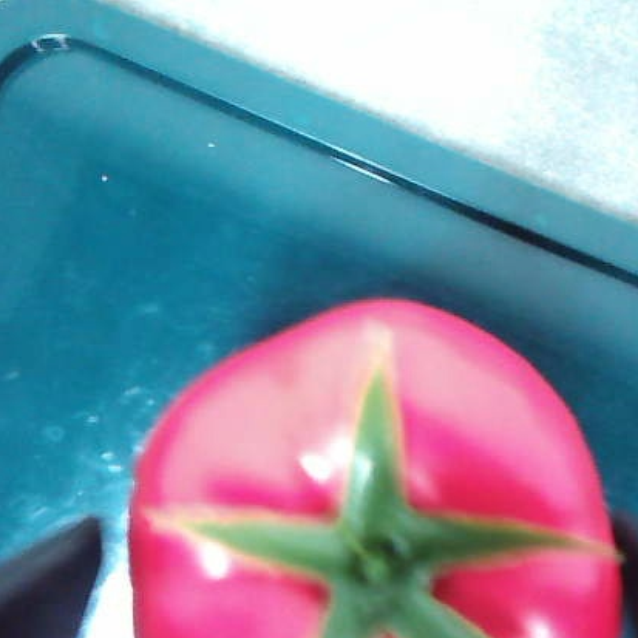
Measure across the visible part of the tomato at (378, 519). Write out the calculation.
True size ~ 6.5 cm
Edges: (132, 519), (607, 519)
Apparent size = 607 - 132 = 475 px
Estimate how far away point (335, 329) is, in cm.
9.9
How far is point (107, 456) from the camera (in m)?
0.155
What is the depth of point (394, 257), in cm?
15.3
